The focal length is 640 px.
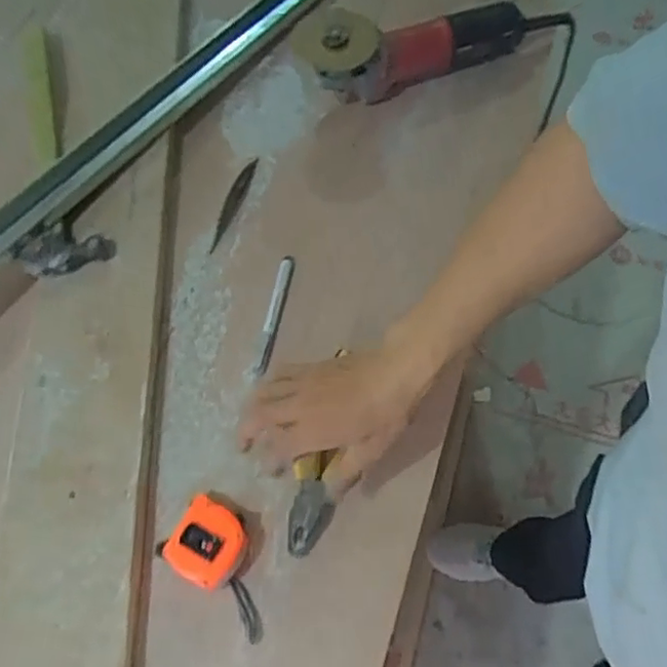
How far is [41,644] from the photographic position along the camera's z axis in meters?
0.539

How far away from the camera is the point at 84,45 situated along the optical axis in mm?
833

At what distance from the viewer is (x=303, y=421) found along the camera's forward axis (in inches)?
19.94

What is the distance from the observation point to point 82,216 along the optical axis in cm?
68.9

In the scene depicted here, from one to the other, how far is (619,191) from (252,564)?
423 millimetres

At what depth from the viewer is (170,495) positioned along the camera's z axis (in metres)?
0.587

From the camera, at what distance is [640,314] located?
54.84 inches

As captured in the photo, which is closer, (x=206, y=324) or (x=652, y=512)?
(x=652, y=512)

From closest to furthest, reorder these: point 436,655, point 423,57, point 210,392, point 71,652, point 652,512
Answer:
point 652,512
point 71,652
point 210,392
point 423,57
point 436,655

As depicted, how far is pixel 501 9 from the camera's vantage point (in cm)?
75.1

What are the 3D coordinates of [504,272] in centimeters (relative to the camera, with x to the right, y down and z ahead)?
(12.1, -4.3, 45.4)

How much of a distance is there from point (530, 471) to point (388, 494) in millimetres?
817

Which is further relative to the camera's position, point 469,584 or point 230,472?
point 469,584

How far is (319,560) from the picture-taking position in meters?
0.574

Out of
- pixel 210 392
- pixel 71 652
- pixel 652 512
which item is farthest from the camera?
pixel 210 392

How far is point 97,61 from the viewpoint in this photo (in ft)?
2.796

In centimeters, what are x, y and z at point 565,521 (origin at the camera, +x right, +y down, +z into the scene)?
(39.2, 31.7, 108.5)

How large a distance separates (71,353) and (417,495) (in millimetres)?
353

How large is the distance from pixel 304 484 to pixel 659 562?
305 mm

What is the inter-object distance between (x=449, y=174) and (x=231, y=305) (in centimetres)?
29.6

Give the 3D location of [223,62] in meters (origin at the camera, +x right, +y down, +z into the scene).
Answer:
(-0.127, -0.312, 0.740)

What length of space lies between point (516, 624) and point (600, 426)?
434mm
